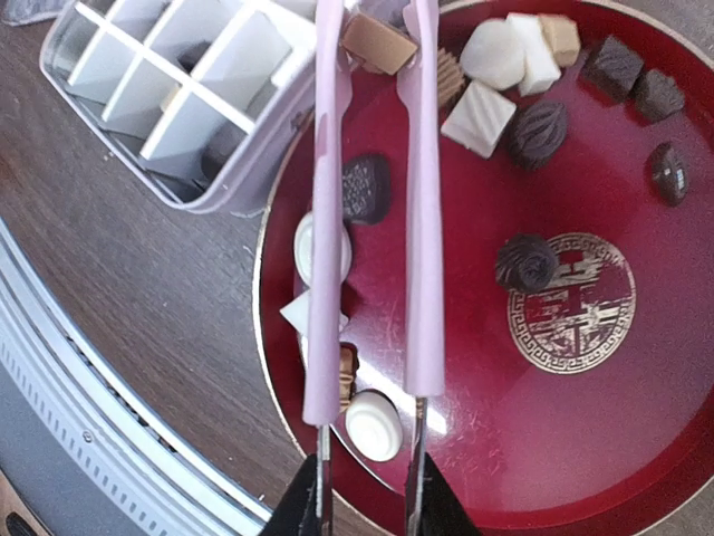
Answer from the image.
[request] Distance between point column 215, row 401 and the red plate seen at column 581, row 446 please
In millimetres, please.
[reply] Best guess: 214 mm.
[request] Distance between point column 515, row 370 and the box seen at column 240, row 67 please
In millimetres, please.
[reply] Best guess: 197 mm.
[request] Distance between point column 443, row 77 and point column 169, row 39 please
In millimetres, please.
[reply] Best guess: 135 mm.
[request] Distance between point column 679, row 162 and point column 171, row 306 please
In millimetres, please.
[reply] Best guess: 291 mm.
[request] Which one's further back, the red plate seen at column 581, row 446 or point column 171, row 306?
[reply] point column 171, row 306
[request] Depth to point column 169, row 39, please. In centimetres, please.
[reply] Around 14.8 cm.
